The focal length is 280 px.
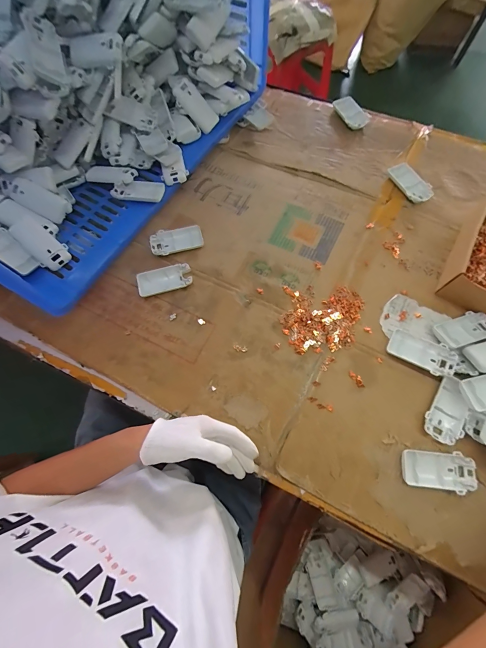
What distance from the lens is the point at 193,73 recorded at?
0.544 metres

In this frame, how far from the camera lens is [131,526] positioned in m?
0.306

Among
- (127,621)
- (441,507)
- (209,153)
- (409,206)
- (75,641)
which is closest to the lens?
(75,641)

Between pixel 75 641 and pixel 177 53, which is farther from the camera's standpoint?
pixel 177 53

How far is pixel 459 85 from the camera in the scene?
5.396 feet

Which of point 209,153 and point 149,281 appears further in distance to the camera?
point 209,153

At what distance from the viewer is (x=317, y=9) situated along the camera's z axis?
1071 millimetres

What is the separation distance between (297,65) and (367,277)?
1.249m

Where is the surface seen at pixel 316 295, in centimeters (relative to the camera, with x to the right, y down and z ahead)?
(12.6, -4.9, 48.7)

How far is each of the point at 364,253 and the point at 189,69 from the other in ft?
1.576

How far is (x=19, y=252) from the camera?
47.1 centimetres

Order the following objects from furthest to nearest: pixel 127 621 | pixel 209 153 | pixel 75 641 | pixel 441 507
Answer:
pixel 209 153 > pixel 441 507 > pixel 127 621 > pixel 75 641

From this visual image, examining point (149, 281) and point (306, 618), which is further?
point (306, 618)

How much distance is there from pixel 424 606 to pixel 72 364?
2.747 feet

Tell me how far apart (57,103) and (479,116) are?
7.612 ft

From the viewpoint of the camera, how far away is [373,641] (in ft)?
1.885

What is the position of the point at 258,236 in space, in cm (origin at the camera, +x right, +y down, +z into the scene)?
(2.9, -16.3, 53.0)

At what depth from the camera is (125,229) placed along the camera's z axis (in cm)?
51.8

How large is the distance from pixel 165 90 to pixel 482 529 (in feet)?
2.976

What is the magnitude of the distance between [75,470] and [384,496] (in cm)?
41.7

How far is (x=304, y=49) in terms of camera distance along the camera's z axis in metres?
1.140

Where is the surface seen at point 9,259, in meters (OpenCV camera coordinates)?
(-0.386, -0.107, 0.467)

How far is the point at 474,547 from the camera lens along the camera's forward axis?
37.2cm
